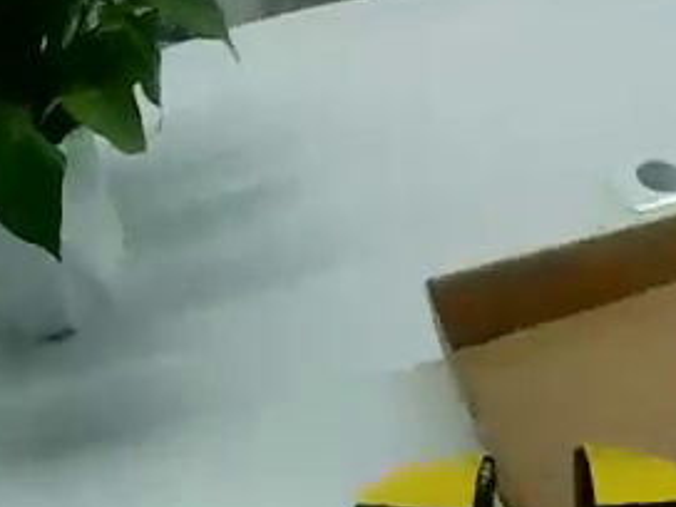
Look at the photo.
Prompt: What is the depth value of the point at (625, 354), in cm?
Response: 21.3 cm

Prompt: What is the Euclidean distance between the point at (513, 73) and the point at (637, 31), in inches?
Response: 8.4 in

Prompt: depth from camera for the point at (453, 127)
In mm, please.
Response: 448 mm

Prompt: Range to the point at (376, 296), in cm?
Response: 33.0 cm

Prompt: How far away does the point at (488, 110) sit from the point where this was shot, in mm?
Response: 459 mm

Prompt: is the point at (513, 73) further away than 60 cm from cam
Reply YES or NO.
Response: NO

